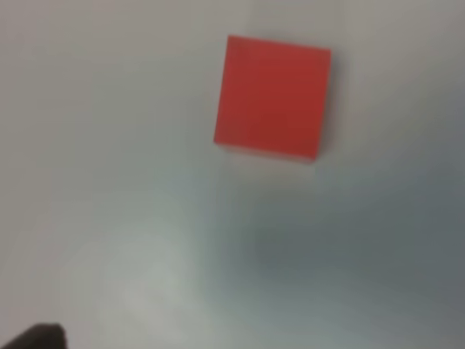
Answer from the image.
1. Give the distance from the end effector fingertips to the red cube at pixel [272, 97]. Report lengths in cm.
Right now, the red cube at pixel [272, 97] is 10.1 centimetres from the gripper tips.
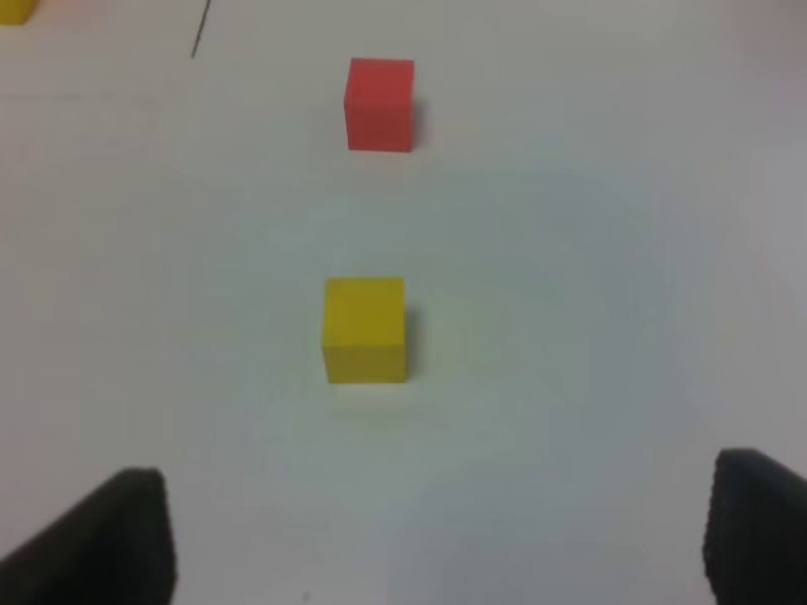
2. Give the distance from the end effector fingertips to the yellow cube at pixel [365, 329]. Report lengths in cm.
Right now, the yellow cube at pixel [365, 329] is 23.5 centimetres from the gripper tips.
